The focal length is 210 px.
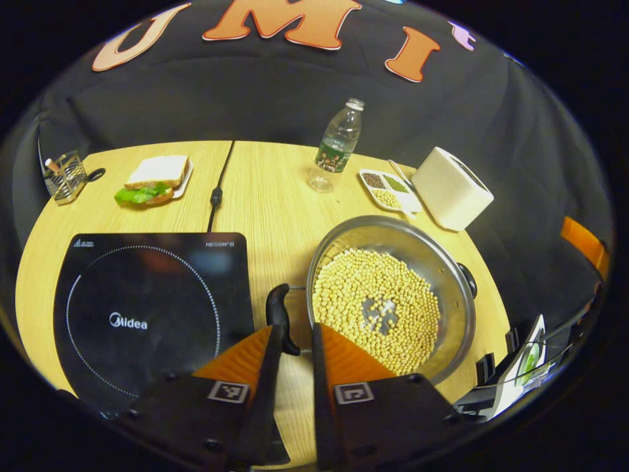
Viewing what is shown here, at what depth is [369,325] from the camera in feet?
0.807

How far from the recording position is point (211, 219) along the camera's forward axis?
28.1cm

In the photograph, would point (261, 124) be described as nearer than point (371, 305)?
No

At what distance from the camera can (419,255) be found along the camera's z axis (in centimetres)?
31.2

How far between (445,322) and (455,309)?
2.9cm

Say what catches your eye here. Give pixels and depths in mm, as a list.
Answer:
- tabletop (270, 196): 370 mm
- cooktop (152, 311): 149 mm

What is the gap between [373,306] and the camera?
0.869ft

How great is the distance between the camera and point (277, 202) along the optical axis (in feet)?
1.200

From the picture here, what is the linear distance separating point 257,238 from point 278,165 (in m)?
0.243

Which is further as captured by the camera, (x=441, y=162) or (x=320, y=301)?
(x=441, y=162)

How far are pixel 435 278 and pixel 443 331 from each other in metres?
0.101

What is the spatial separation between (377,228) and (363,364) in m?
0.234

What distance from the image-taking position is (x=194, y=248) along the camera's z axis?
21.2 centimetres

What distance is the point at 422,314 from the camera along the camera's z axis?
0.885 feet

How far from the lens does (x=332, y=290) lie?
25.9cm

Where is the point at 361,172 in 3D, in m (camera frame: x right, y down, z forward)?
(0.126, -0.190, 0.514)

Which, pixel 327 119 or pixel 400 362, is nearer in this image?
pixel 400 362

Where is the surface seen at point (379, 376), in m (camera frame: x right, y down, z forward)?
(0.032, 0.074, 0.072)
